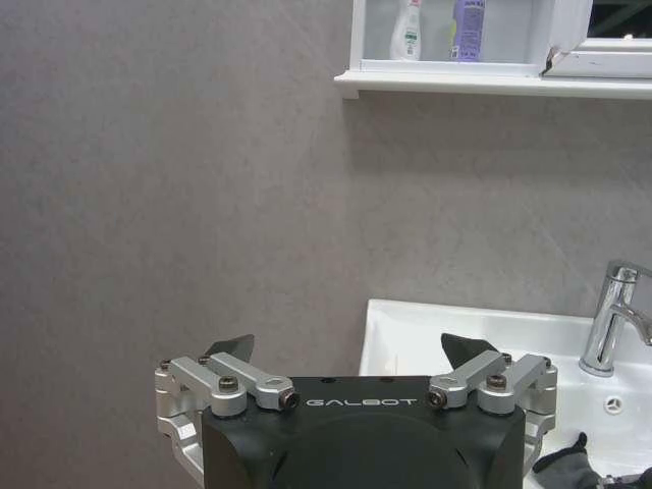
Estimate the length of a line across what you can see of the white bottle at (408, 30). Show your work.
True size ≈ 3.9 cm
Edges: (395, 30), (420, 30)
Size in the image = 420 - 395 = 25 px
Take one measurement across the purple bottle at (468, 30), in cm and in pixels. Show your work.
True size ≈ 4.3 cm
Edges: (453, 29), (482, 32)
Size in the image = sqrt((482 - 453)^2 + (32 - 29)^2) = 29 px
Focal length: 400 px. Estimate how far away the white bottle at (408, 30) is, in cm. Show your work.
Depth = focal length * true size / size in the image = 400 * 3.9 / 25 = 62.4 cm
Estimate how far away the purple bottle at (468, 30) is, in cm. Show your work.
Depth = focal length * true size / size in the image = 400 * 4.3 / 29 = 59.3 cm
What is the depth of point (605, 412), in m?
0.623
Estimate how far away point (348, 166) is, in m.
0.724
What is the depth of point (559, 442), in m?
0.622
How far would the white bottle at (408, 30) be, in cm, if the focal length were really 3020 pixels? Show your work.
Depth = focal length * true size / size in the image = 3020 * 3.9 / 25 = 471.1 cm
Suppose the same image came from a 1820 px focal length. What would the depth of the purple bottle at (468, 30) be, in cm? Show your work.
Depth = focal length * true size / size in the image = 1820 * 4.3 / 29 = 269.9 cm
